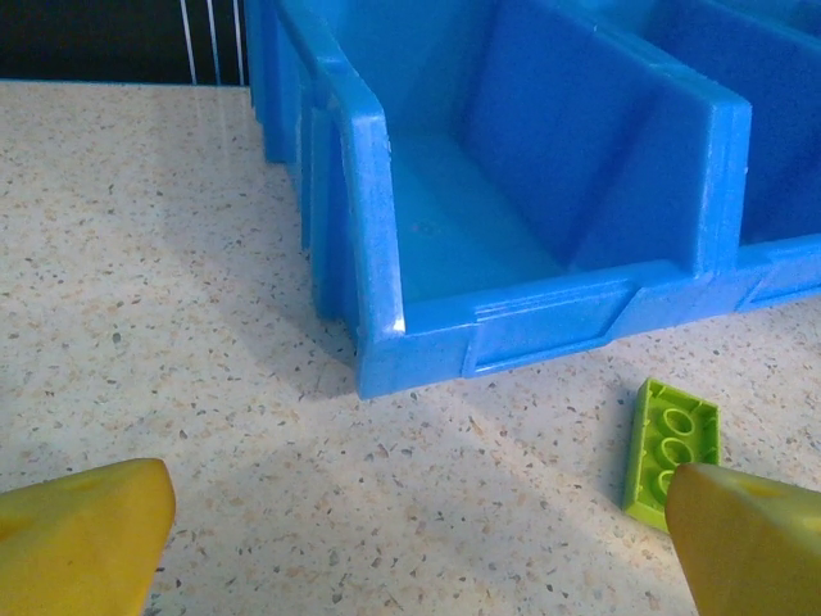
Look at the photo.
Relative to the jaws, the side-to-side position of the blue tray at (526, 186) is 6 cm to the right.
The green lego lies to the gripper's right.
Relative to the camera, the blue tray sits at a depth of 30 cm.
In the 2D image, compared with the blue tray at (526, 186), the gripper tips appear lower.
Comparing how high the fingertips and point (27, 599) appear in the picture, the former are higher.
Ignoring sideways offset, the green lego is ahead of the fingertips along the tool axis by 9 cm.
